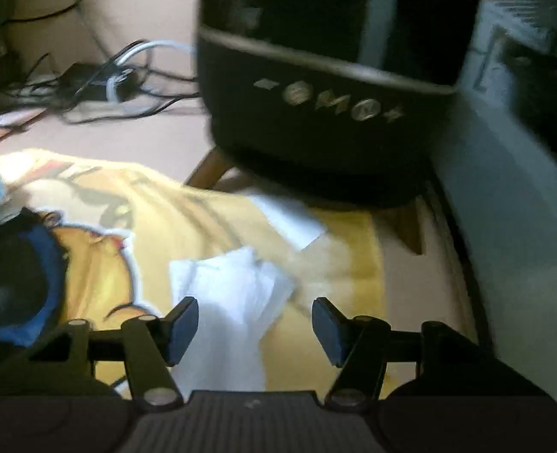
Question: Say the depth of the point at (30, 108).
a) 0.186 metres
b) 0.060 metres
c) 0.106 metres
d) 0.328 metres
Answer: d

Question: How much distance separates the camera from the point at (385, 299)?
a) 0.348 metres
b) 0.142 metres
c) 0.222 metres
Answer: c

Question: The point at (21, 278) or the point at (424, 232): which one is farther away from the camera?
a) the point at (21, 278)
b) the point at (424, 232)
Answer: b

Question: How far away does the point at (251, 325) sit from the point where this was shot?
a) 0.188 metres
b) 0.105 metres
c) 0.033 metres
d) 0.058 metres
Answer: a

Question: Which is farther out, the point at (44, 17) or the point at (200, 277)?
a) the point at (44, 17)
b) the point at (200, 277)
Answer: a

Question: What's the straight distance from the point at (30, 108) over to the point at (44, 17)?
a) 0.081 metres
b) 0.041 metres
c) 0.021 metres
d) 0.161 metres
Answer: d

